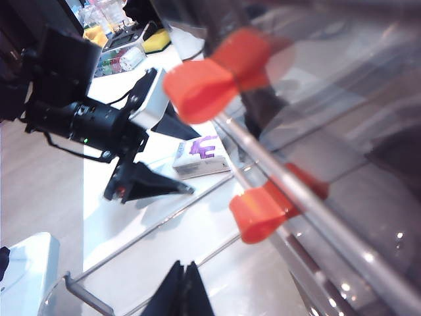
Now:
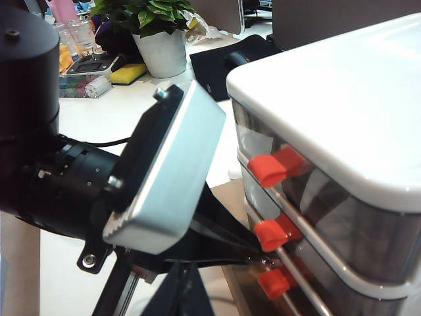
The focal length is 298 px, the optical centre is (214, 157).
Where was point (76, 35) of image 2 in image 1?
[107, 13]
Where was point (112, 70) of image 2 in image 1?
[144, 39]
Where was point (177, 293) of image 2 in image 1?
on the gripper
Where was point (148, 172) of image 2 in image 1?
moved
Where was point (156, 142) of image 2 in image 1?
moved
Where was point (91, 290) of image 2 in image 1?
[133, 265]
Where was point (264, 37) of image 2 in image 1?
out of view
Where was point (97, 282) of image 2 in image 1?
[138, 257]
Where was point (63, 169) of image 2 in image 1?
moved
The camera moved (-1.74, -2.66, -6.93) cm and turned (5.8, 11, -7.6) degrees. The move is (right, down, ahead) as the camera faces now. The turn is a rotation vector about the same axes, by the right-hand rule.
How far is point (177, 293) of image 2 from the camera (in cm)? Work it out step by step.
Same point in image 1: it moves with the camera, so can't triangulate
Depth ≈ 8.7 cm
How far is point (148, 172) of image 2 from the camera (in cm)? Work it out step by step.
Same point in image 1: it moved, so can't triangulate
Depth ≈ 11.6 cm
